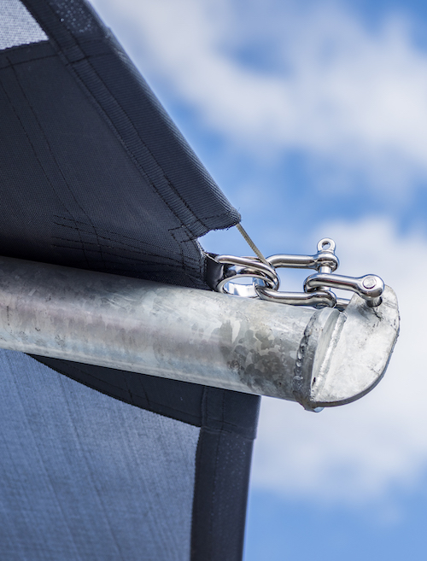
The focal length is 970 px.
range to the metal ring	71 centimetres.
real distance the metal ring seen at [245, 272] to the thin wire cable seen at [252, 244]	2 centimetres.
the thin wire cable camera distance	71 centimetres.
